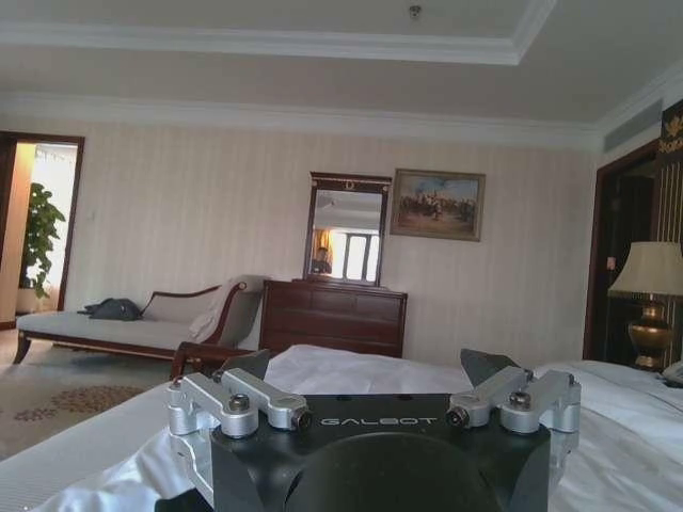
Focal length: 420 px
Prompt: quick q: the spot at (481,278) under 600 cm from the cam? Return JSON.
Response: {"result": true}

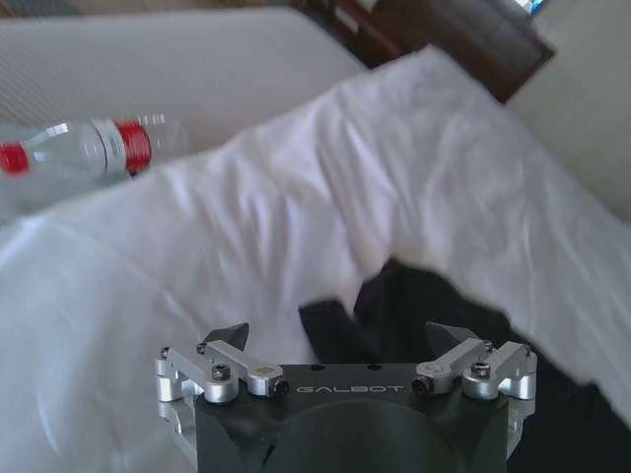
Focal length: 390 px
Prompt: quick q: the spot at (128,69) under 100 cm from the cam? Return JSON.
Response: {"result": true}

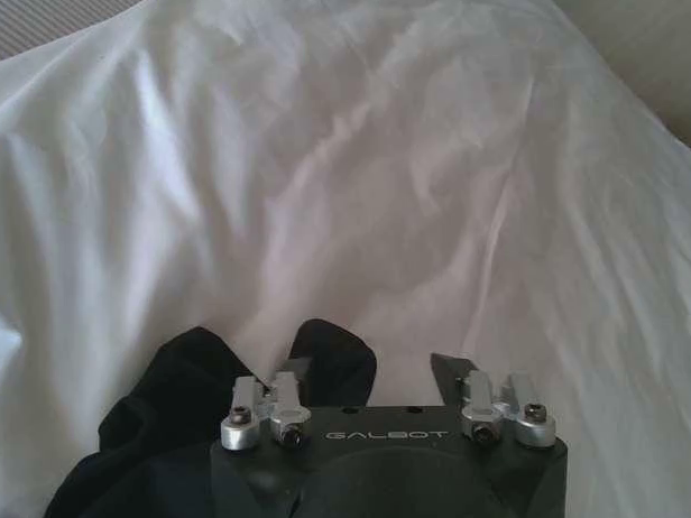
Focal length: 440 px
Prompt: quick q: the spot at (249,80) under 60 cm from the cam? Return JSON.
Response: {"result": true}

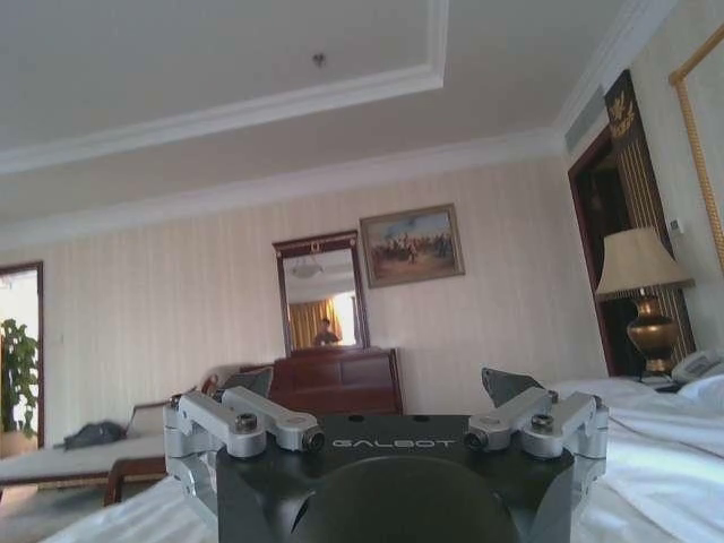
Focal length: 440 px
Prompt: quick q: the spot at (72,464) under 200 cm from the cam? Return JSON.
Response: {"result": false}

